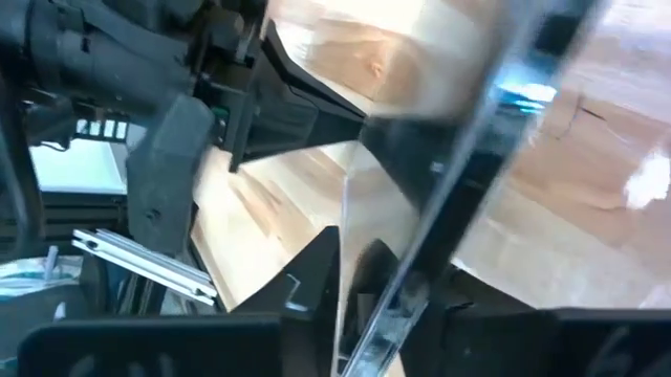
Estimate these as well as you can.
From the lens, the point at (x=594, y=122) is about 125 millimeters away.
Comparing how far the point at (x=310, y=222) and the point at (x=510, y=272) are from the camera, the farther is the point at (x=310, y=222).
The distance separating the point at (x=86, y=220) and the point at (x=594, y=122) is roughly 409 millimeters.
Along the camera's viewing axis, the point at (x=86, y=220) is 339 millimeters out.
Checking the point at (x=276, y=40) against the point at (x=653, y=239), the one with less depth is the point at (x=653, y=239).
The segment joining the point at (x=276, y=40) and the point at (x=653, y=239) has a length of 183 millimeters.
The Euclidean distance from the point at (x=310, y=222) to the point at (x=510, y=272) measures 132 millimeters.
